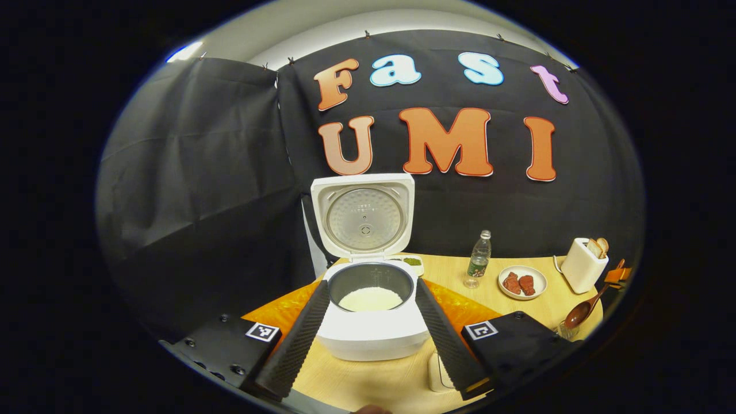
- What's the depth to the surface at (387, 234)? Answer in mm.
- about 492 mm
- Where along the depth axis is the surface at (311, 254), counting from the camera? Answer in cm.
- about 133.8 cm
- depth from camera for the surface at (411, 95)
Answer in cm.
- about 61.6 cm
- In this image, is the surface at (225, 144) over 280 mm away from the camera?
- yep
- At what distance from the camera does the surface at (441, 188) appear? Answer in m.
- about 0.701 m
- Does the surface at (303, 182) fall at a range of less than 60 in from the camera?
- yep
